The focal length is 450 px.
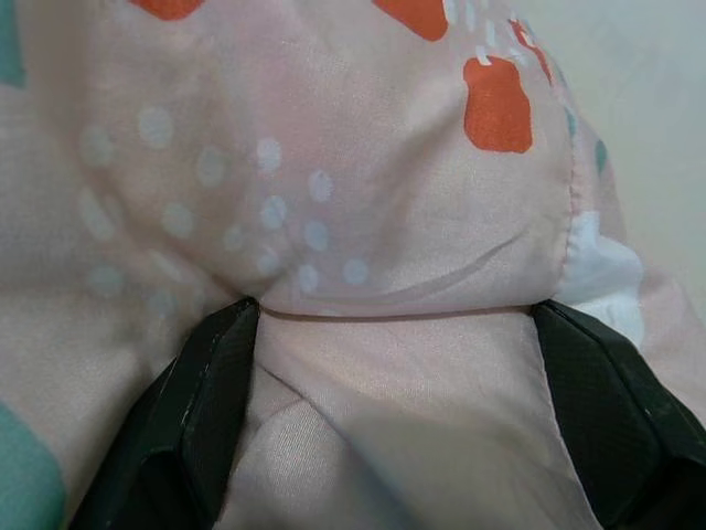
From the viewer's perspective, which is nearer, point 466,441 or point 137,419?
point 137,419

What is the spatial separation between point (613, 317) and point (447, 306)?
0.043 metres

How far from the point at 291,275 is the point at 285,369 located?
0.019m

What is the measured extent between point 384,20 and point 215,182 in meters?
0.044

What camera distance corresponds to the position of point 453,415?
0.091m

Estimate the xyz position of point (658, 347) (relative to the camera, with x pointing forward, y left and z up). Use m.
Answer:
(0.112, -0.077, -0.022)

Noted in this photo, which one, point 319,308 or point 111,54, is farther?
point 319,308

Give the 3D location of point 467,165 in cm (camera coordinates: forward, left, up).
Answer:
(9.4, -2.4, 2.0)

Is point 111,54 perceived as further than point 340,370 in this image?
No

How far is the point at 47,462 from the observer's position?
2.45 inches

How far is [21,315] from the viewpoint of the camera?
63 millimetres

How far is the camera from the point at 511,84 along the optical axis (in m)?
0.096

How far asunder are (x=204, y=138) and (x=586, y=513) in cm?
11.2

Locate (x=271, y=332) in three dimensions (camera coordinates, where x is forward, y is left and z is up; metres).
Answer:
(0.094, 0.017, -0.015)

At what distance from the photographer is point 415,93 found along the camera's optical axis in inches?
3.69

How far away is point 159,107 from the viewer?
2.86 inches

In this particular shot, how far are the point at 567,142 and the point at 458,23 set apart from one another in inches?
1.60

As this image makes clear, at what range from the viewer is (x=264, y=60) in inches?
3.02

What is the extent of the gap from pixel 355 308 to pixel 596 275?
57 millimetres

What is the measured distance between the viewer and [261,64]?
77mm

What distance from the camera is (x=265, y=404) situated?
8.8cm
